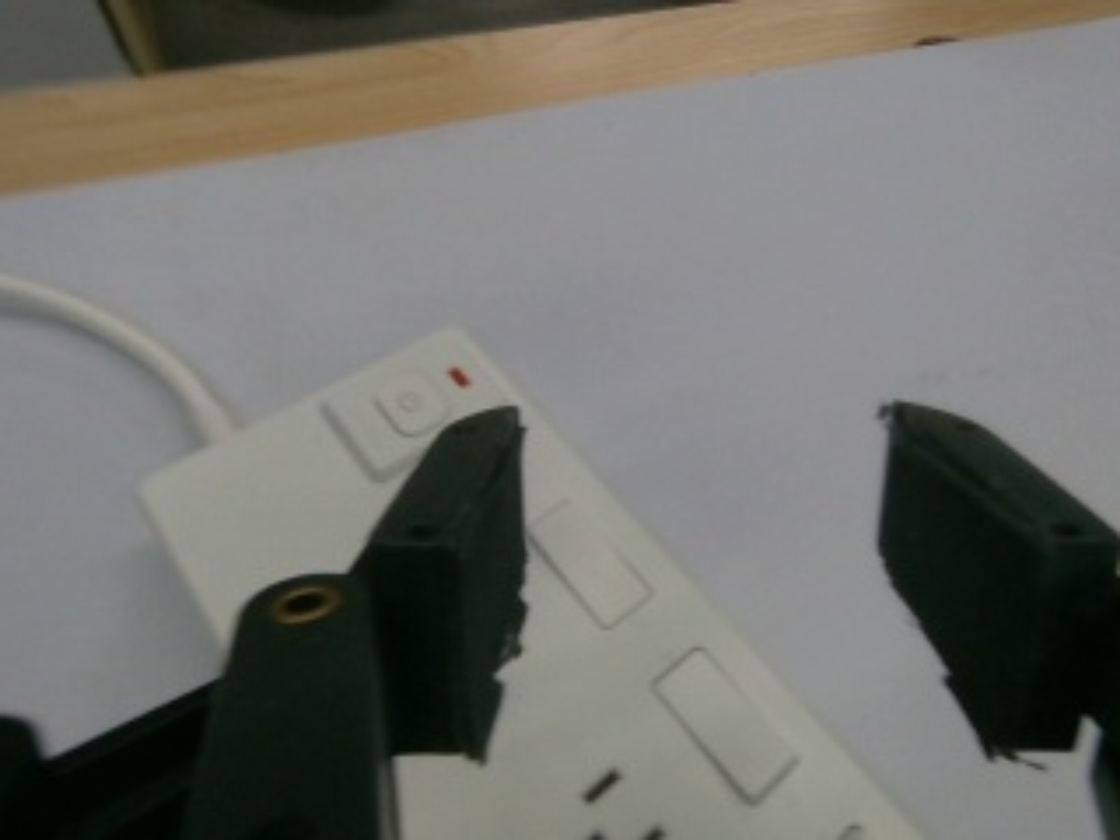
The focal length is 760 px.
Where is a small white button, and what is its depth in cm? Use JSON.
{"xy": [750, 750], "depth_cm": 14.9}
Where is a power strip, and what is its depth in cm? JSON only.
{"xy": [656, 743], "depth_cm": 14.8}
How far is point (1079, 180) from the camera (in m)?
0.316
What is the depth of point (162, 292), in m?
0.232
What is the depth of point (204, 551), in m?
0.161
